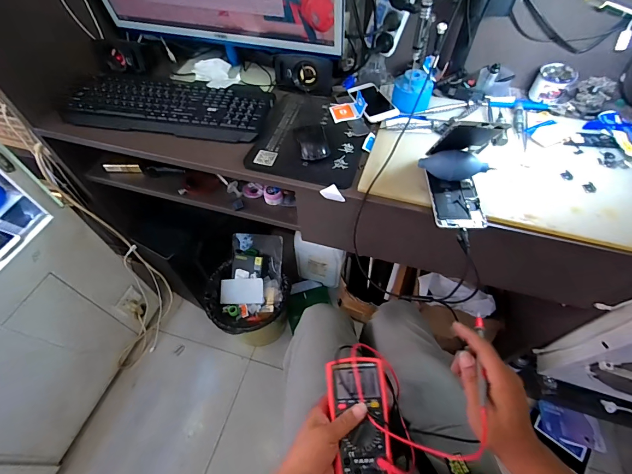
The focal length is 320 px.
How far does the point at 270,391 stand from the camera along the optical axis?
1.004 metres

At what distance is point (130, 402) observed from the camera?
3.442 feet

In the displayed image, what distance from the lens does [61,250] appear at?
82.3cm

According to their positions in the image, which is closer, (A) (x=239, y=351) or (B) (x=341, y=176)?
(B) (x=341, y=176)

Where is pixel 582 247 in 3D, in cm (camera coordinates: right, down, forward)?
(40.6, 1.5, 49.5)

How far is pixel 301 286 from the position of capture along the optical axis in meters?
1.277

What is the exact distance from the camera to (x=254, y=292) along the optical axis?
103.4 cm

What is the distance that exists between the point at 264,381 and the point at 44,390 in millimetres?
584

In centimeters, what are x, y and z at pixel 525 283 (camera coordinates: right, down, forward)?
(40.0, 8.8, 62.1)

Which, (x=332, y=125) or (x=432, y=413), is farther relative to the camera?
(x=332, y=125)

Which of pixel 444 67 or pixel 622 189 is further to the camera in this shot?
pixel 444 67

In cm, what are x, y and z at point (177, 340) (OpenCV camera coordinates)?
(-50.5, 37.8, 118.5)

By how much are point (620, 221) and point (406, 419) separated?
1.526ft

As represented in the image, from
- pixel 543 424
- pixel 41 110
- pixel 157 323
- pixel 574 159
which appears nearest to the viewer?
pixel 574 159

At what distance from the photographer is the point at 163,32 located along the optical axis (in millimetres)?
758

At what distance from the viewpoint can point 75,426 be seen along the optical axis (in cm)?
96.0

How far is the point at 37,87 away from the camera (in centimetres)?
63.9

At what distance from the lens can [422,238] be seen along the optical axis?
23.68 inches

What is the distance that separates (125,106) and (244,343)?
33.14 inches

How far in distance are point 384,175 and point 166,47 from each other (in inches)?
25.12

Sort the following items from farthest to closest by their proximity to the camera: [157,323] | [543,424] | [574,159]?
[157,323] → [543,424] → [574,159]

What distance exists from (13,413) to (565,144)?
134.7 cm

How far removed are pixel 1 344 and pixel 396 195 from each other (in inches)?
36.18
